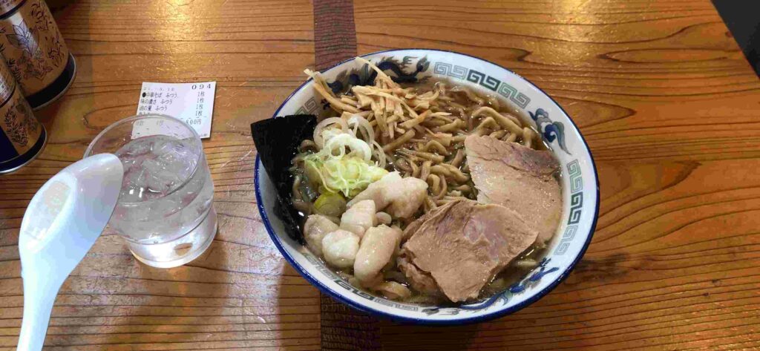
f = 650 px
Prompt: Estimate the physical length of the paper receipt near (177, 105) from the picture.
Response: 2.2 inches

Prompt: Could you check which is nearer to the camera, the paper receipt near (177, 105) or the glass of water near (160, 189)?
Response: the glass of water

Prompt: How long is the glass of water near (160, 189) please?
Response: 3.6 inches

